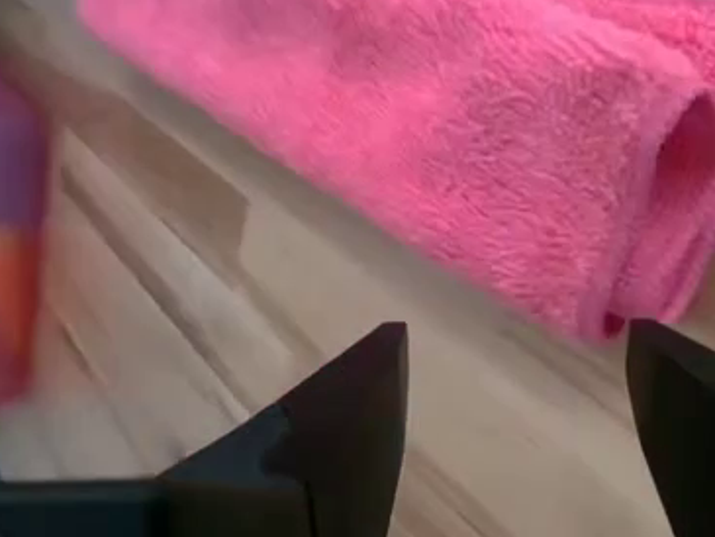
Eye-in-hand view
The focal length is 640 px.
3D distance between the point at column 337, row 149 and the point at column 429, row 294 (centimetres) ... 5
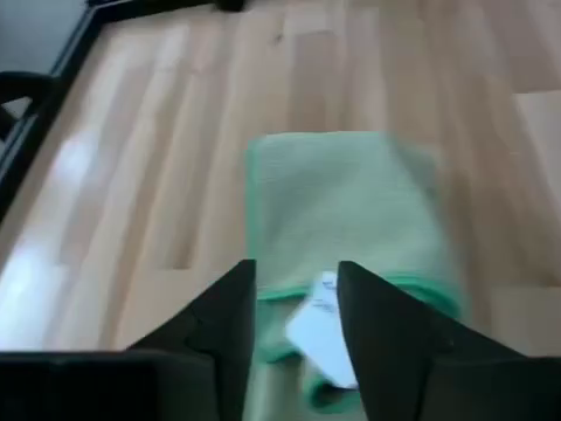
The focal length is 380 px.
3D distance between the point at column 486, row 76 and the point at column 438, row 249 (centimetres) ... 15
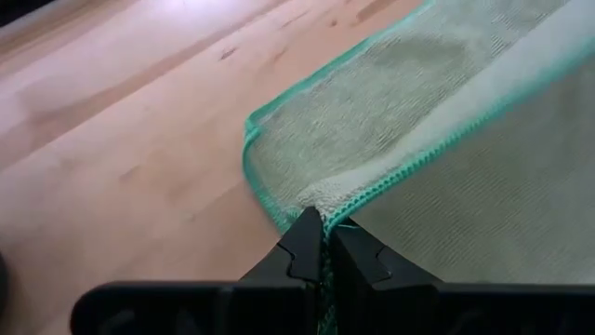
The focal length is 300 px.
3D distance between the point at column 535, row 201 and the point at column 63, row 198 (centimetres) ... 26
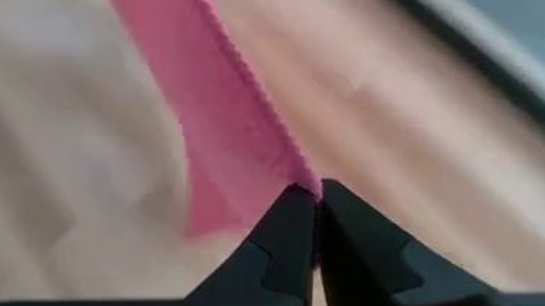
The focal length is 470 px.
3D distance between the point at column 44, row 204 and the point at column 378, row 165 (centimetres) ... 27
